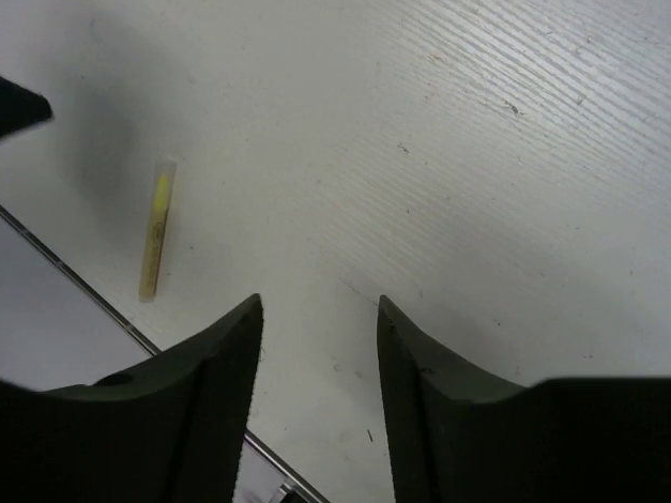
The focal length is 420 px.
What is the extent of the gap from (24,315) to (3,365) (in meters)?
0.08

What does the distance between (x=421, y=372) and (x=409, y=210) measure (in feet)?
0.59

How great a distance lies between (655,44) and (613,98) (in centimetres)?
2.7

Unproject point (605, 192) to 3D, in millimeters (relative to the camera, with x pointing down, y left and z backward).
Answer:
(-30, -137, -211)

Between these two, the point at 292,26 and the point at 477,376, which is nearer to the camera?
the point at 477,376

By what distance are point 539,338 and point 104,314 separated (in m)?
0.35

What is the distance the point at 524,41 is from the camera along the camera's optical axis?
21.2cm

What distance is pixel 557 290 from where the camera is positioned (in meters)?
0.23

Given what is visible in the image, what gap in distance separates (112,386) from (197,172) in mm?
259

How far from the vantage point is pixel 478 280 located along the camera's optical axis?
0.24m

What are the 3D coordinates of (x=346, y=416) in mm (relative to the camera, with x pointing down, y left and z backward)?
(117, -8, -295)

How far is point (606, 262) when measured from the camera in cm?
21.6

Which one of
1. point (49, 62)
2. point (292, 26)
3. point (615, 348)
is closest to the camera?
point (615, 348)

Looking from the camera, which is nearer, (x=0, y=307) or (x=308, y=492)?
(x=308, y=492)

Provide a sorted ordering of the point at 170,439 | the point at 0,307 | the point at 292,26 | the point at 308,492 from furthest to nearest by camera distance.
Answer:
the point at 0,307 > the point at 308,492 > the point at 292,26 > the point at 170,439

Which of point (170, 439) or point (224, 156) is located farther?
point (224, 156)

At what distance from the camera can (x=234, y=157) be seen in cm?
29.2

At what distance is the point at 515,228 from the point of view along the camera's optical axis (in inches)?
9.05

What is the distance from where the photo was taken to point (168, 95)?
305mm

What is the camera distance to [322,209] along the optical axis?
273 millimetres

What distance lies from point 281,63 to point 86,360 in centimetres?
32.9

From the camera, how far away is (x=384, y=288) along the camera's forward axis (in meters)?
0.27

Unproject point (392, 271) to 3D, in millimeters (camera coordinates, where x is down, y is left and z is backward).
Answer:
(12, -35, -262)
